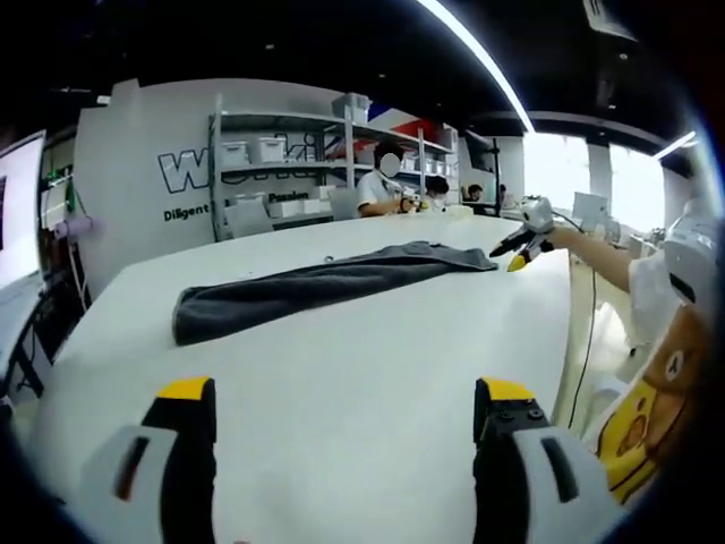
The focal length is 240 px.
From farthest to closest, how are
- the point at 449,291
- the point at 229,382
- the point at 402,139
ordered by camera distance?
the point at 402,139 → the point at 449,291 → the point at 229,382

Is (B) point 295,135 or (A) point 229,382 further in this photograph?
(B) point 295,135

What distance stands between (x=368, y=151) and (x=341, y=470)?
156.32 inches

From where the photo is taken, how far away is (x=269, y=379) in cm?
22.1

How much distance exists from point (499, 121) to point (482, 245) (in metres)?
6.543

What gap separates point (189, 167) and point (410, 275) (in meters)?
2.679

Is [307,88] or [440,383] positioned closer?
[440,383]

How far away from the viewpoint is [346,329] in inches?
12.32

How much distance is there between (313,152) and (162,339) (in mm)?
3272

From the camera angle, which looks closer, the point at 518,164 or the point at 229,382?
the point at 229,382

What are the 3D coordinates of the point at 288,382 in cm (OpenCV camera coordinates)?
(-7.1, 10.9, 21.8)

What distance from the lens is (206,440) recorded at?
0.067m

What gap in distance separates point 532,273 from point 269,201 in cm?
286.1

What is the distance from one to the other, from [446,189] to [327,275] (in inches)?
97.45

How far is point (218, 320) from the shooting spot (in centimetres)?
28.9

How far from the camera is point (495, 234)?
974 mm

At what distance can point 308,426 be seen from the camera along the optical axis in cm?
16.7

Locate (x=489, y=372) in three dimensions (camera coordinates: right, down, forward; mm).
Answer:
(139, 104, 213)

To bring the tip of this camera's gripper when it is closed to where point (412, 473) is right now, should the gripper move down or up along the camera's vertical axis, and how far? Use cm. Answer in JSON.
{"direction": "down", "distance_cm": 8.9}

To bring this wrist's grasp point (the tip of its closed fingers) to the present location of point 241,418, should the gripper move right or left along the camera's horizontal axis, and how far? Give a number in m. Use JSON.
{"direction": "left", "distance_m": 0.102}

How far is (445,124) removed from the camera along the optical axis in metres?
4.818

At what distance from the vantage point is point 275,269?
0.564 meters

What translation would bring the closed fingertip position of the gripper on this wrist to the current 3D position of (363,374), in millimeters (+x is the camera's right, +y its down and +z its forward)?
(7, 51, 105)

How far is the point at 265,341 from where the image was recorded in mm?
284

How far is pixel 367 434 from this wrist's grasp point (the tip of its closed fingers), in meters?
0.085

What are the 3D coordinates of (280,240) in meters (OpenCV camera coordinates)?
(-0.311, -0.133, 0.909)

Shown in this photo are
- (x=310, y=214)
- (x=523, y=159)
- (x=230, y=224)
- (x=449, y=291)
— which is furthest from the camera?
(x=523, y=159)
